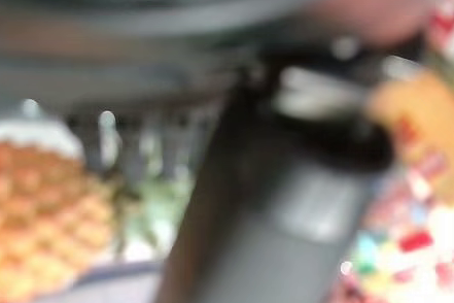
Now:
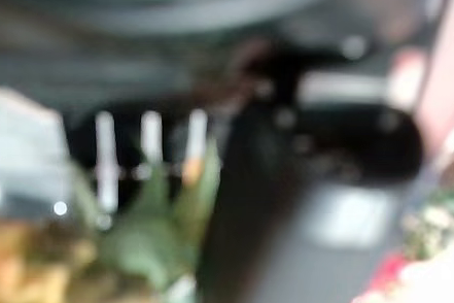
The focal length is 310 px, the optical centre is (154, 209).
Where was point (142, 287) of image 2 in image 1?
moved
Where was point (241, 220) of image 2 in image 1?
on the gripper
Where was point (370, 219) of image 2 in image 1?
on the gripper
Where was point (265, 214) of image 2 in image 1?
on the gripper
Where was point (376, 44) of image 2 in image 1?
on the gripper
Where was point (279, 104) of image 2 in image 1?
on the gripper
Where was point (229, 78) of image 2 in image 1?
on the gripper
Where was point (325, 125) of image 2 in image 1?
on the gripper
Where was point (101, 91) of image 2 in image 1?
on the gripper
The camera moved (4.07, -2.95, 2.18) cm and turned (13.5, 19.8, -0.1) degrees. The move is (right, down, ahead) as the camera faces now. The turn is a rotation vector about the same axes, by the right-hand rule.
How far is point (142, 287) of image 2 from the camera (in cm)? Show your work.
In image 1: it moved, so can't triangulate
Depth by eye: about 7.8 cm
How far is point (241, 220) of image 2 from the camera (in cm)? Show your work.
In image 1: it moves with the camera, so can't triangulate
Depth by eye: about 5.3 cm
